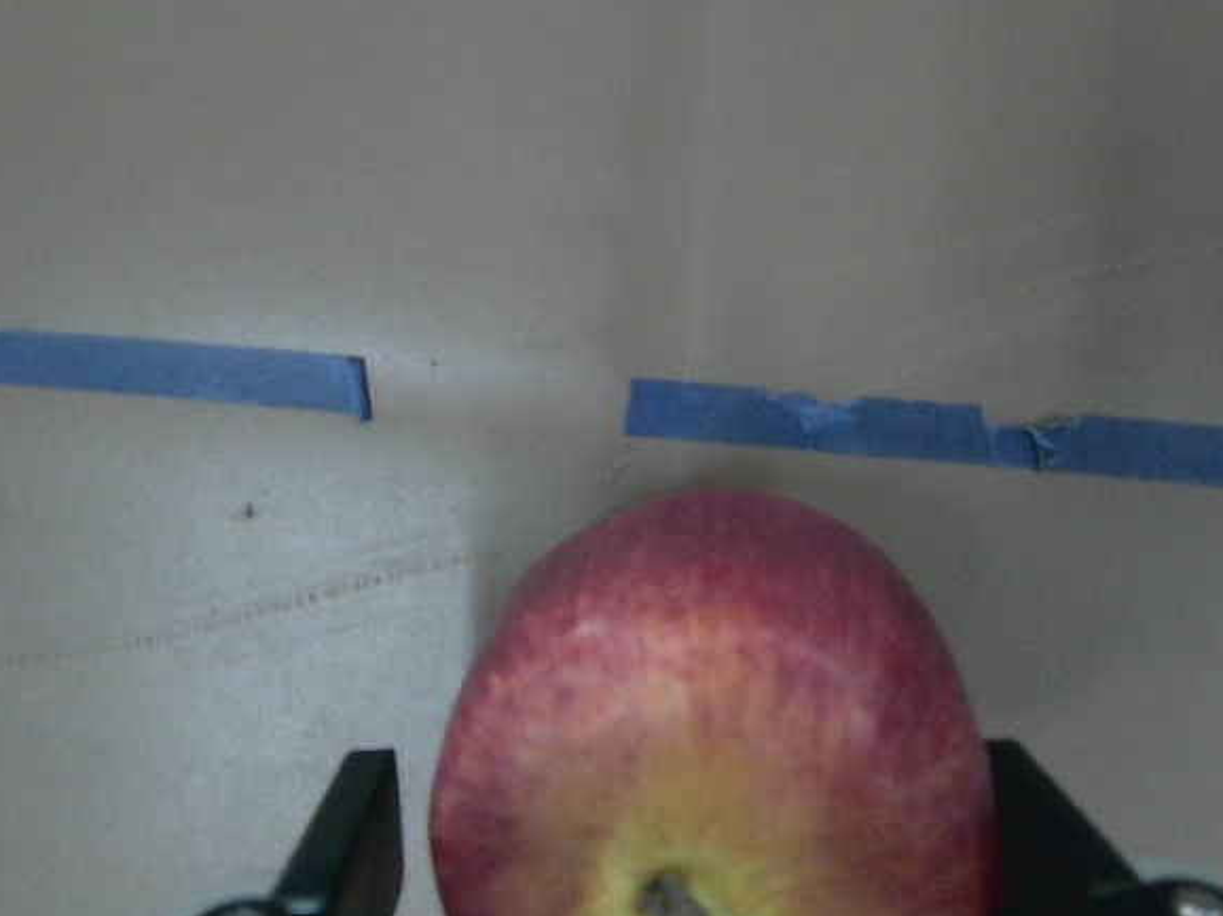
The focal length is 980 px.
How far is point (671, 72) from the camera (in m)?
0.166
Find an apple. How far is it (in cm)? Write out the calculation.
Location: (712, 724)
Opposite edges: (455, 707), (968, 707)
Size in pixels = 968 − 455 = 513 px
Real size ≈ 7.1 cm
Depth = focal length × real size ÷ size in pixels = 980 × 7.1 ÷ 513 = 13.6 cm
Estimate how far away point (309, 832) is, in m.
0.122
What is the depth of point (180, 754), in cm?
17.9
